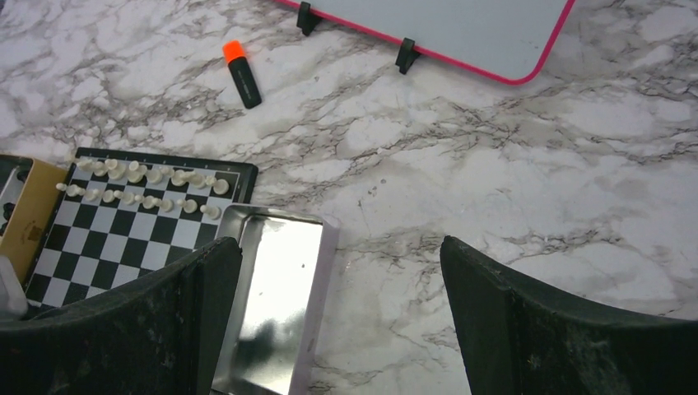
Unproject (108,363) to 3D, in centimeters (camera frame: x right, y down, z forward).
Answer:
(-4.8, 3.2, 7.0)

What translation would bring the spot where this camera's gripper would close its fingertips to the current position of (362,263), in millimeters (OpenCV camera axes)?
(17, 47, 220)

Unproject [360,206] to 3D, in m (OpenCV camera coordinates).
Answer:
(0.011, 0.008, 0.388)

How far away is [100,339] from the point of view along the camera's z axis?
0.068 meters

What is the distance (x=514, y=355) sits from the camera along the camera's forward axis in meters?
0.081

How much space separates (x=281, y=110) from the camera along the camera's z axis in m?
0.450

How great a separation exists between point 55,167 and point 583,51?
0.668 meters

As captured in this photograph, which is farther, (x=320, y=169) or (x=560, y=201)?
(x=320, y=169)

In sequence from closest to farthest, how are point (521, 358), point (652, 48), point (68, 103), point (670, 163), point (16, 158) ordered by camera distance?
point (521, 358), point (670, 163), point (652, 48), point (16, 158), point (68, 103)

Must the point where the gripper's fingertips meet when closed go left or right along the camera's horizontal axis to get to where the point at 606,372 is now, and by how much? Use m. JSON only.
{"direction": "right", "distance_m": 0.045}

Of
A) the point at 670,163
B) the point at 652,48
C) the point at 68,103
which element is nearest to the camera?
the point at 670,163

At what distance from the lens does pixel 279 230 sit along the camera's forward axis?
39.9 cm

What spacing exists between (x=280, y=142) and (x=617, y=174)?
35.8 cm

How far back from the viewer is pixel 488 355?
0.319 ft

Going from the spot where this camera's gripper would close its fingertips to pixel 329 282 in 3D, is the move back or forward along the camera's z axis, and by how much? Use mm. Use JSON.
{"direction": "forward", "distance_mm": 223}

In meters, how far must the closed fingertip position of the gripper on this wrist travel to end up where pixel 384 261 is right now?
0.224

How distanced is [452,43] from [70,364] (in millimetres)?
401

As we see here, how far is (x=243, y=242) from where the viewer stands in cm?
40.4

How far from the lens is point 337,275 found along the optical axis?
372mm

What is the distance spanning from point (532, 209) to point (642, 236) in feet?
0.304

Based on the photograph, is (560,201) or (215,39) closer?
(560,201)

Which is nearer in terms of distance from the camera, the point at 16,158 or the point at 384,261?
the point at 384,261

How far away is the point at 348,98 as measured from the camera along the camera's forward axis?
1.415 ft

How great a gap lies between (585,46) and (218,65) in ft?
1.491

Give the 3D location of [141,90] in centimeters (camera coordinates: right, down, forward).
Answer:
(-30.6, -15.9, 51.9)

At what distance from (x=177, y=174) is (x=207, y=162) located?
3.8 cm

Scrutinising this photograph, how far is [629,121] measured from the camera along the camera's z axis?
34.9 cm
